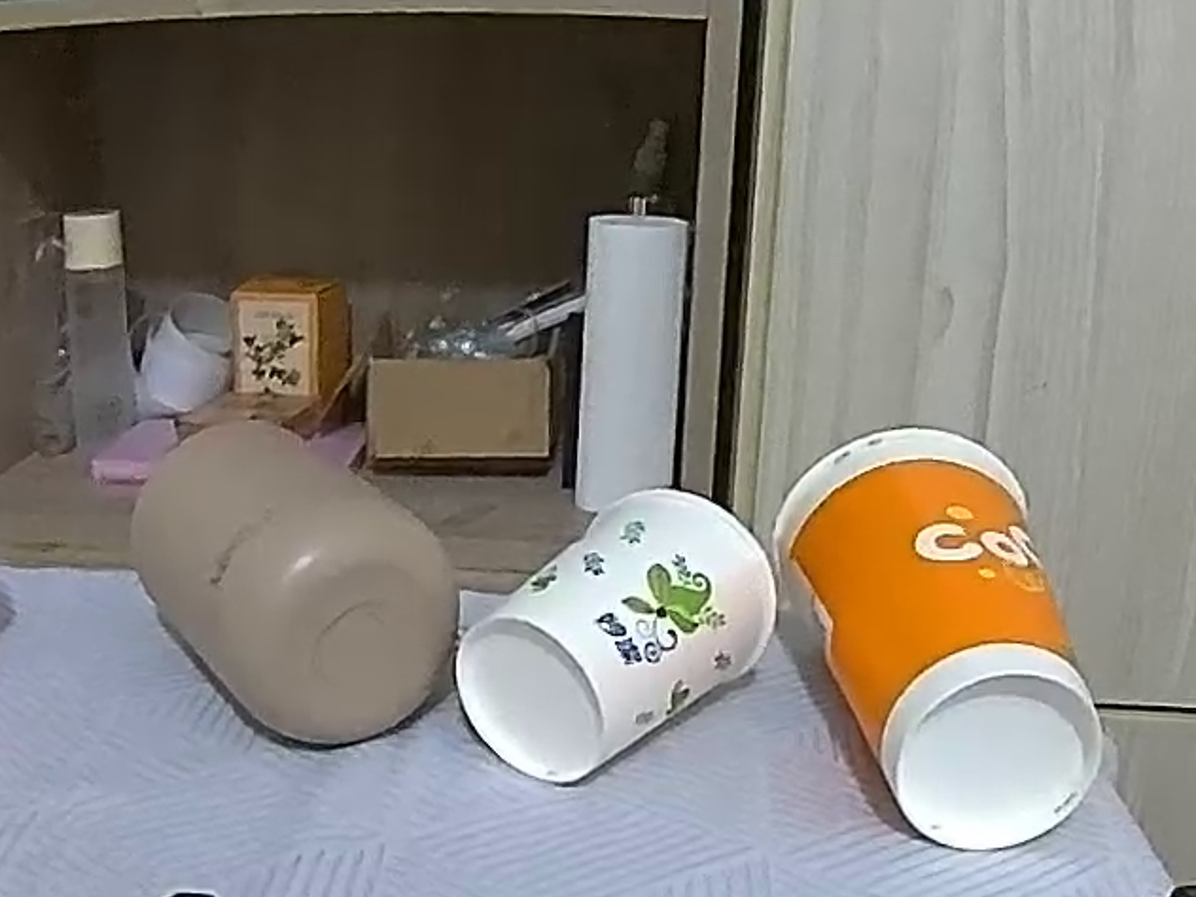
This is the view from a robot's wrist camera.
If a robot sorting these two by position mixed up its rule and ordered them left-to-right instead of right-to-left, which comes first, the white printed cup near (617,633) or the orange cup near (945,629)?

the white printed cup

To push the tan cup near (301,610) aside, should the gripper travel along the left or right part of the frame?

left

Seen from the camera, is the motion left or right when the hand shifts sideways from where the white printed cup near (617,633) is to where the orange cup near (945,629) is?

right

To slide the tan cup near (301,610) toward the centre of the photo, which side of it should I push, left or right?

left

